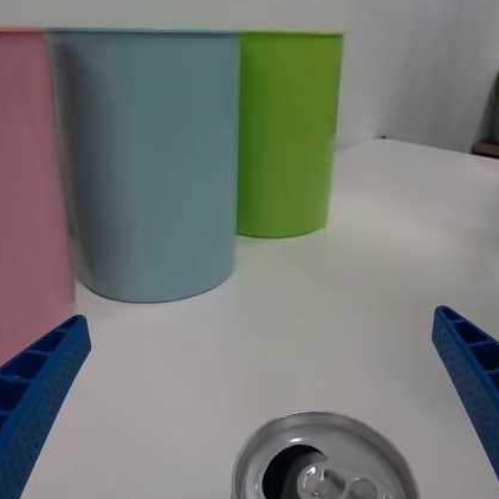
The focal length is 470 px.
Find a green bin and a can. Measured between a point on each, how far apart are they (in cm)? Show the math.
Green bin: at (287, 97), depth ≈ 46.8 cm
Can: at (303, 488), depth ≈ 13.0 cm
Offset in the image plane ≈ 18.0 cm
Depth offset = 46.8 − 13.0 = 33.8 cm
Distance = √(offset in the image plane² + depth offset²) = √(18.0² + 33.8²) = 38.3 cm
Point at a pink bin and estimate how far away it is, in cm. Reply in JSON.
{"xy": [27, 276], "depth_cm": 28.3}
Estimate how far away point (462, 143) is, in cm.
140.8
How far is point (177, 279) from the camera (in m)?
0.394
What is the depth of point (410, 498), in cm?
12.7
